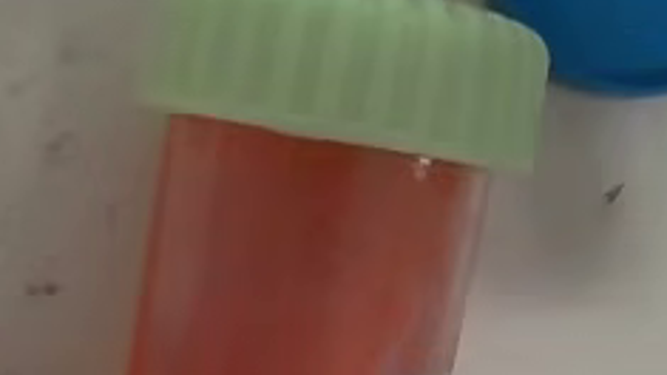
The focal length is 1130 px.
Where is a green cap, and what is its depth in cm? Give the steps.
Pixel: (322, 58)
Endpoints: (157, 29), (543, 95)
Size in pixels = sqrt((543 - 157)^2 + (95 - 29)^2) = 392 px
Physical size ≈ 3.4 cm
Depth = focal length * physical size / size in pixels = 1130 * 3.4 / 392 = 9.8 cm
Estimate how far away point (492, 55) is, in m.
0.094
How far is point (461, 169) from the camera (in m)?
0.097
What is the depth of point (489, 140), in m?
0.095
